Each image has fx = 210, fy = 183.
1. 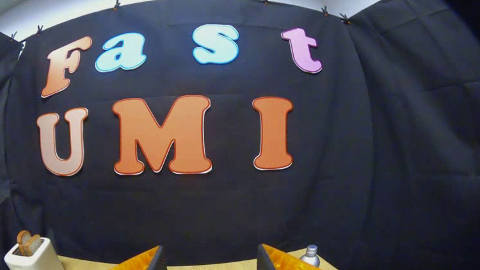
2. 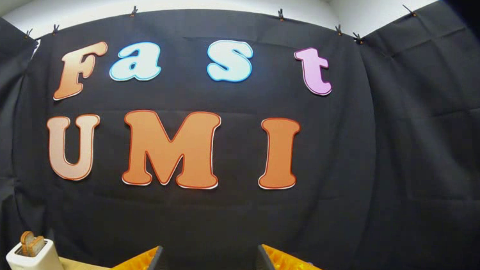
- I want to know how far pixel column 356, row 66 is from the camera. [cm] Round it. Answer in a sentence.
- I'd say 98 centimeters.
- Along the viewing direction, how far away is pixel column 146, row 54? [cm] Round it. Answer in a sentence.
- It's roughly 84 centimeters from the lens.
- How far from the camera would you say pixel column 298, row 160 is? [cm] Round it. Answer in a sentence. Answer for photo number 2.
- I'd estimate 86 centimeters.
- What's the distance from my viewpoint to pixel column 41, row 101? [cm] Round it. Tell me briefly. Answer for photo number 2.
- Roughly 71 centimeters.
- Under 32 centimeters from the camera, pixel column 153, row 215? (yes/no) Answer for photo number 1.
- No.
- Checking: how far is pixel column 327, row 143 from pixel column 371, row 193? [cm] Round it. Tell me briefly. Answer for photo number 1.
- Estimated: 40 centimeters.
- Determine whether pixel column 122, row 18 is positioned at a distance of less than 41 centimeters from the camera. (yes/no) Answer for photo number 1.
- No.
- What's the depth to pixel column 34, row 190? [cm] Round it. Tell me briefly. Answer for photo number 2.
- 63 centimeters, roughly.
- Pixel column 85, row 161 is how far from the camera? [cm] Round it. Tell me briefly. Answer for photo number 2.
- Roughly 71 centimeters from the viewpoint.
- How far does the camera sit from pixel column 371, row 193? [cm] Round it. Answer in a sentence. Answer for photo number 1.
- The depth is 87 centimeters.
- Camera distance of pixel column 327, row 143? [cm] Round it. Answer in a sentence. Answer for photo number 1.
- I'd say 88 centimeters.
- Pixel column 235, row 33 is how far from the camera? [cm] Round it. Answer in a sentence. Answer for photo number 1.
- I'd say 86 centimeters.
